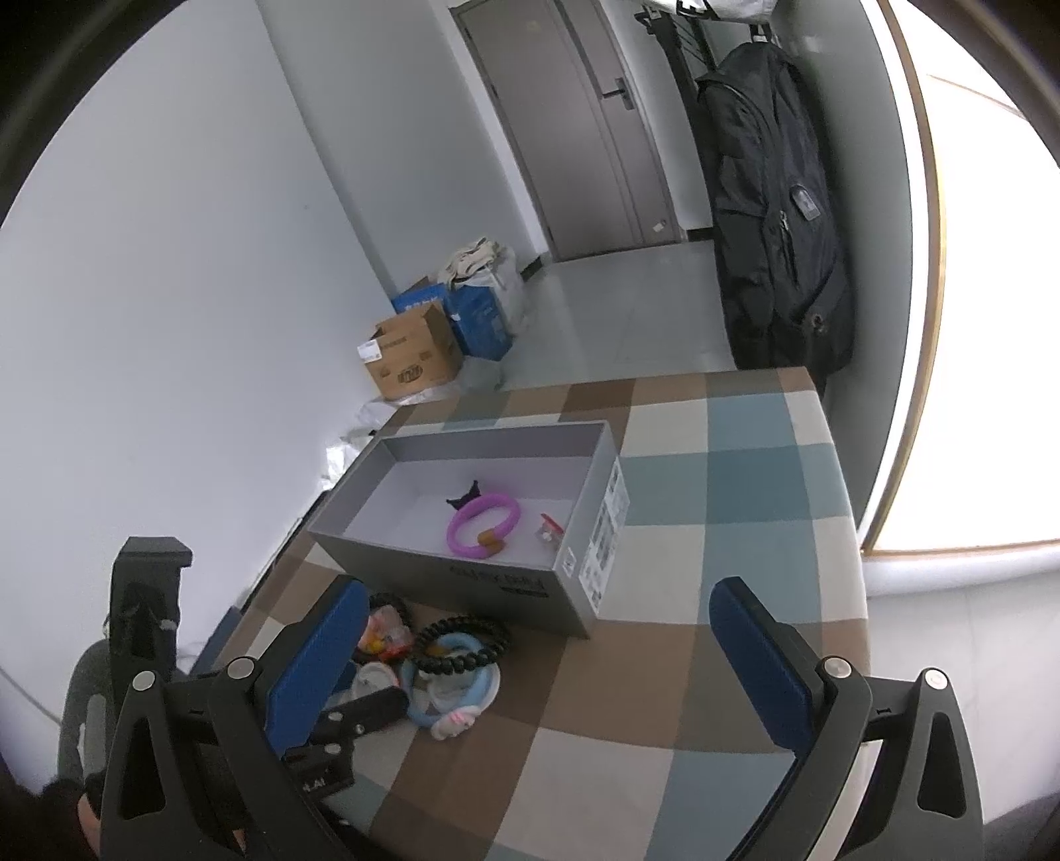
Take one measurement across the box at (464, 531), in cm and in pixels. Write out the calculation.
Physical span ≈ 11.5 cm
Edges: (449, 611), (484, 429)
Apparent span = √((484 − 449)² + (611 − 429)²) = 185 px
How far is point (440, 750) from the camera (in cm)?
16.3
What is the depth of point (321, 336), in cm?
110.1
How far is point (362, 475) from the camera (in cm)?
28.2
